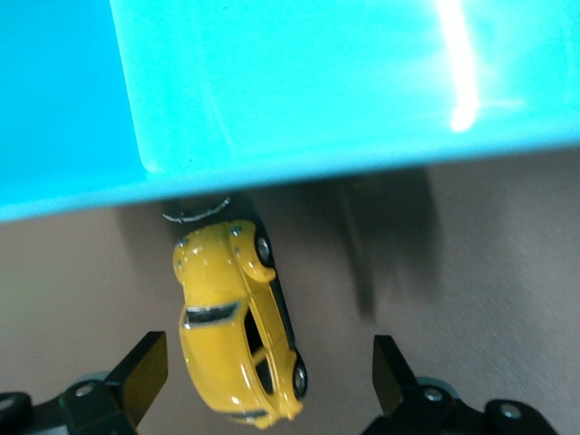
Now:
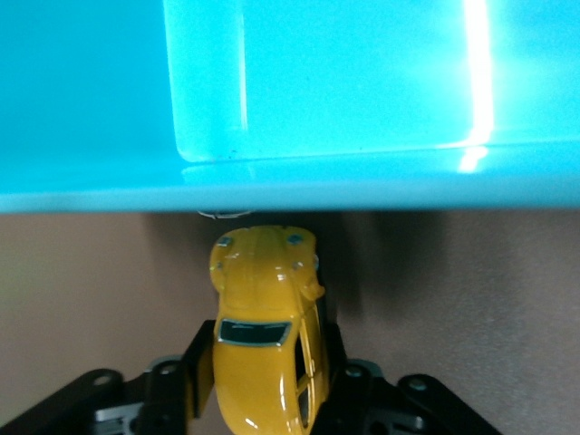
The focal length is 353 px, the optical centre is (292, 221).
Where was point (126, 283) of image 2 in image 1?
[111, 288]
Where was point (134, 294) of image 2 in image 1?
[119, 297]
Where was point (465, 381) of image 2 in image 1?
[407, 343]
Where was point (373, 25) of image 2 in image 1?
[294, 41]
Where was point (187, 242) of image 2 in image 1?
[159, 245]
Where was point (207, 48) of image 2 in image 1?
[158, 73]
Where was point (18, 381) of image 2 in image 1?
[24, 390]
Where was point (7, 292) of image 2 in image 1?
[6, 308]
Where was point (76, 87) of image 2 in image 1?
[41, 119]
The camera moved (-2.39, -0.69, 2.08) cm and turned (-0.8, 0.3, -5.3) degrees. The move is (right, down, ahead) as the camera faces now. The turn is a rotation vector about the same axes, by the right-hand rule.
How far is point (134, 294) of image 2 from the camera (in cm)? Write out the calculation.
Match in image 1: (119, 297)
Lens distortion: small
With the camera's turn undone = (119, 297) rotated by (0.8, -0.3, 5.3) degrees = (111, 276)
Parallax in x = 111 − 134 = -23 px
Pixels from centre = 111 − 292 = -181 px
Depth = (focal length × move right − pixels from centre × move ahead) ÷ parallax = (353 × (-2.39) − (-181) × 2.08) ÷ (-23) = (-843.67 − (-376.48)) ÷ (-23) = -467.19 ÷ (-23) = 20.3 cm
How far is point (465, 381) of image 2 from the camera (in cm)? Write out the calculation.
Match in image 1: (407, 343)
Lens distortion: small
With the camera's turn undone = (407, 343) rotated by (0.8, -0.3, 5.3) degrees = (393, 347)
Parallax in x = 393 − 465 = -72 px
Pixels from centre = 393 − 292 = 101 px
Depth = (focal length × move right − pixels from centre × move ahead) ÷ parallax = (353 × (-2.39) − 101 × 2.08) ÷ (-72) = (-843.67 − 210.08) ÷ (-72) = -1053.75 ÷ (-72) = 14.6 cm
